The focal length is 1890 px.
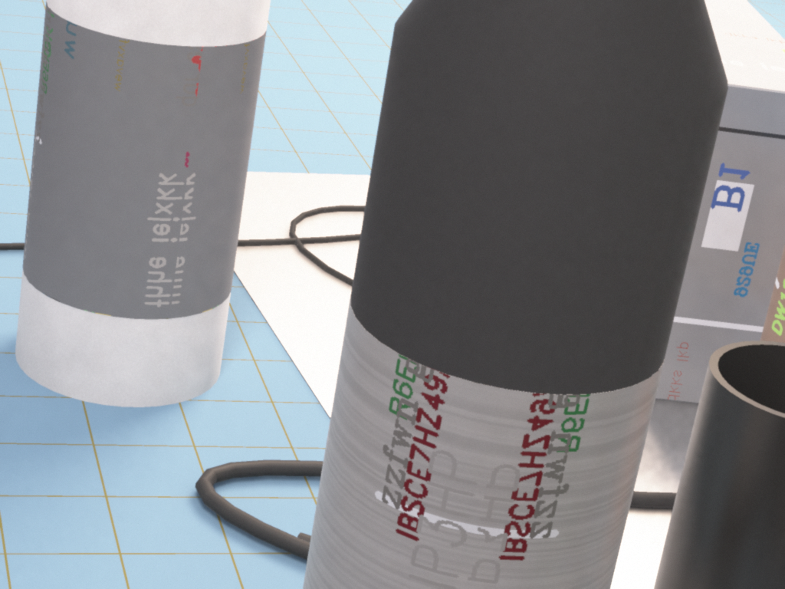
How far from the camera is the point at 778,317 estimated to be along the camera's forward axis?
0.762 meters

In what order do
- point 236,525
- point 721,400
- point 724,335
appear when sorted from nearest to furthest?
point 721,400 → point 236,525 → point 724,335

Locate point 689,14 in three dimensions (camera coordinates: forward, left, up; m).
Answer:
(0.467, -0.074, 0.069)

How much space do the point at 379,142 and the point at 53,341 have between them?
31.5cm

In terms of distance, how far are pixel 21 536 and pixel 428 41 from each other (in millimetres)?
290

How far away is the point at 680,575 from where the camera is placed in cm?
64.9

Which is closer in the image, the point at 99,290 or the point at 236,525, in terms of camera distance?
the point at 236,525

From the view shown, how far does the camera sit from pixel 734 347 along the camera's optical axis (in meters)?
0.656

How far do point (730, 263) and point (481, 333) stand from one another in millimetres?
386

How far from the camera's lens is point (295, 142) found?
112.4 centimetres

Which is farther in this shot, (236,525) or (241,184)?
(241,184)

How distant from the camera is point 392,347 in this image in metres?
0.491

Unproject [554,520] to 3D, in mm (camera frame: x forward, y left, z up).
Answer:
(498, -43, -60)

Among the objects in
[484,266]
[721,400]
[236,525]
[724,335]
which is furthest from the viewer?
[724,335]

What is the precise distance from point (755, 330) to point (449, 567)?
15.21 inches

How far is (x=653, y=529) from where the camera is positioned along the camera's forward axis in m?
0.749

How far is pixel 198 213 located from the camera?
2.470ft

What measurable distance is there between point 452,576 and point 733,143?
0.368m

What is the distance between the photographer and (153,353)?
770 mm

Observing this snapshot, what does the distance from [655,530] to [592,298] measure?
0.296 metres

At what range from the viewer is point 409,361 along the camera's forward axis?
48.8 cm

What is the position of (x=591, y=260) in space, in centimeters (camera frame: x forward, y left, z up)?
(46.8, -4.9, 0.8)

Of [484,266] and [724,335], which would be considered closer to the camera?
[484,266]
